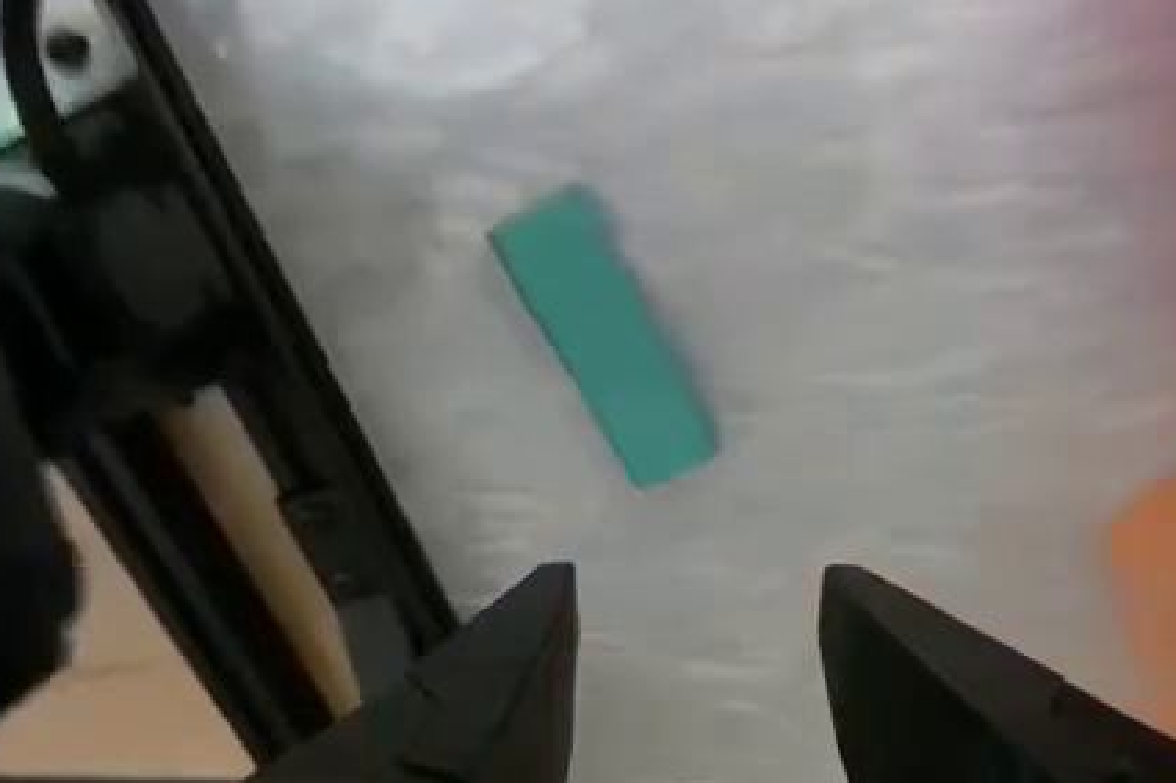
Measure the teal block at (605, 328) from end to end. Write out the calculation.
Real span ~ 7.6 cm
Edge pixels: (535, 200), (683, 472)
Apparent span = sqrt((683 - 535)**2 + (472 - 200)**2) = 310 px
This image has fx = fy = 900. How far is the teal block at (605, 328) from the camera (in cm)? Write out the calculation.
Distance from the camera = focal length * real span / apparent span = 900 * 7.6 / 310 = 22.1 cm
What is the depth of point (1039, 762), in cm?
6.0
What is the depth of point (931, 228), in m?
0.218
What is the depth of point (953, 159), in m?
0.211
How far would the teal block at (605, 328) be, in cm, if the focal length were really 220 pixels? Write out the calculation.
Distance from the camera = focal length * real span / apparent span = 220 * 7.6 / 310 = 5.4 cm
